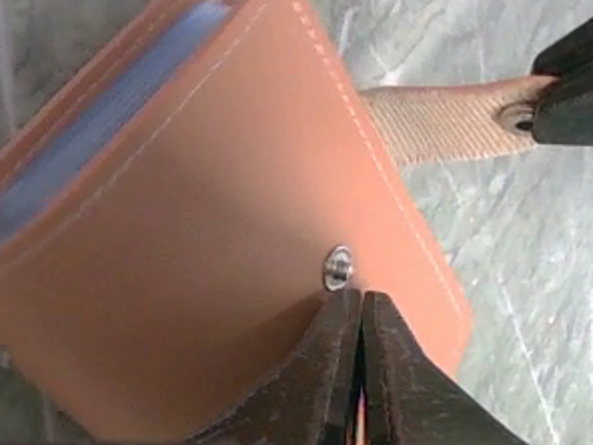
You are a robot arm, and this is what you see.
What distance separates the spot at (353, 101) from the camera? approx. 5.8 in
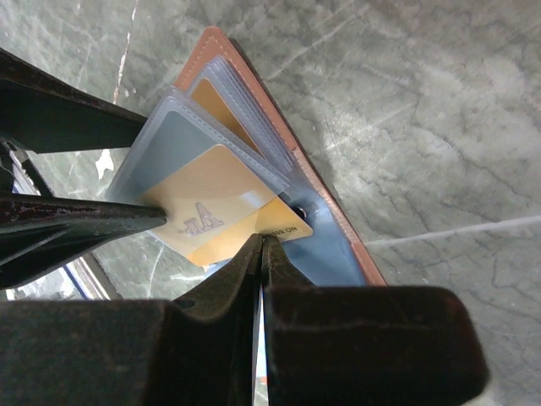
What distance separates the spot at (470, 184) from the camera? approx. 3.9 in
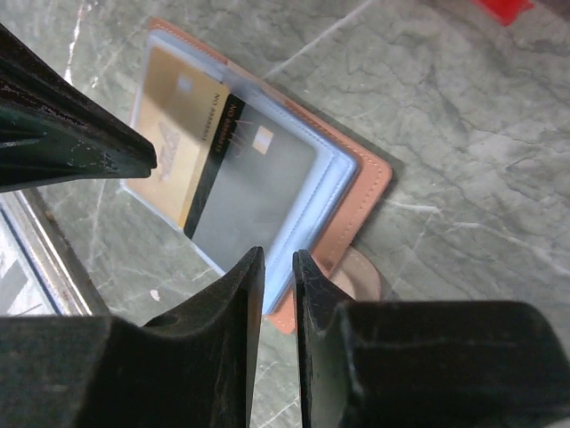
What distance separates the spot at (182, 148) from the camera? approx. 7.3 in
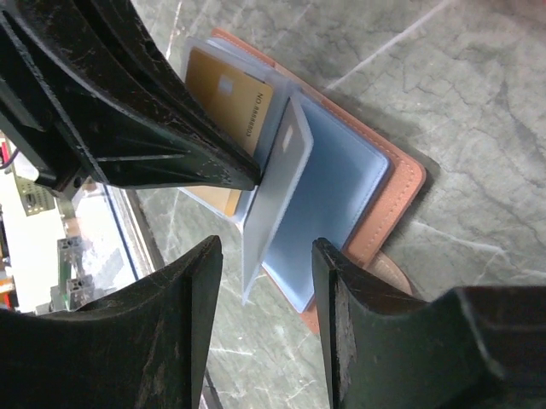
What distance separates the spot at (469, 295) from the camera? approx. 1.3 in
